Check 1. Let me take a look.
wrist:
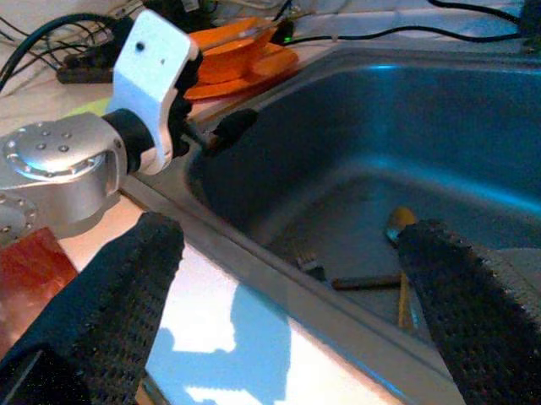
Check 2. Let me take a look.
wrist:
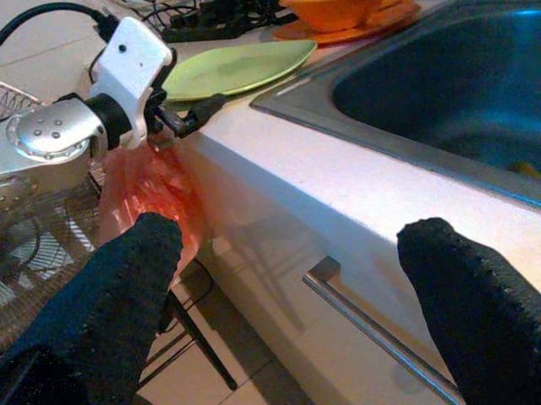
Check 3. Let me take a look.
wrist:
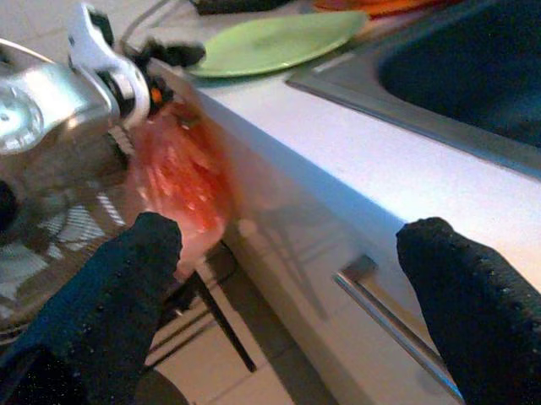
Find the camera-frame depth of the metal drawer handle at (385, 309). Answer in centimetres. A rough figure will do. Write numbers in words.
Twenty-three centimetres
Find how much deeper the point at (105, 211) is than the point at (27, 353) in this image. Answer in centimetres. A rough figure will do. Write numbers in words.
Fifty-six centimetres
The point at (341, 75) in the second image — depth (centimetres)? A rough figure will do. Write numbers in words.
Thirty-nine centimetres
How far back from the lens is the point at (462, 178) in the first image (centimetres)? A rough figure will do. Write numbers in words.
Forty-four centimetres
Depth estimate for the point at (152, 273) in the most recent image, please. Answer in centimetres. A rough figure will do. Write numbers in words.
Eight centimetres
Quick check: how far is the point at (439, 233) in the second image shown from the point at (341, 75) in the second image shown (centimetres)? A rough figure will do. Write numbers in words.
Thirty-four centimetres
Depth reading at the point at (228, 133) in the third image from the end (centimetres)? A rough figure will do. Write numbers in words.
Twenty-six centimetres
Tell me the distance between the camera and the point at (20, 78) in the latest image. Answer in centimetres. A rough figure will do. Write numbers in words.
Twenty-five centimetres
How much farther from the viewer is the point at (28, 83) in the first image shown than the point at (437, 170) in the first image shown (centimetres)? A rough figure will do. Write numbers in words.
Thirty-one centimetres
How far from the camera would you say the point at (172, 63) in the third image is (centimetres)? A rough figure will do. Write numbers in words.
Thirty-seven centimetres
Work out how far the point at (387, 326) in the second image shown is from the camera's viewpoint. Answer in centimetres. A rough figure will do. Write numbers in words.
Twenty-four centimetres
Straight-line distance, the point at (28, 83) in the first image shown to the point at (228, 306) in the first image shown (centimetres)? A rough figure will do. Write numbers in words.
Eighty-three centimetres
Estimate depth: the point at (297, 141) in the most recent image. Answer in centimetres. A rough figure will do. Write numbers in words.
Twenty-seven centimetres
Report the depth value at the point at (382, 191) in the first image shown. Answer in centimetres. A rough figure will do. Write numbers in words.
Forty-eight centimetres
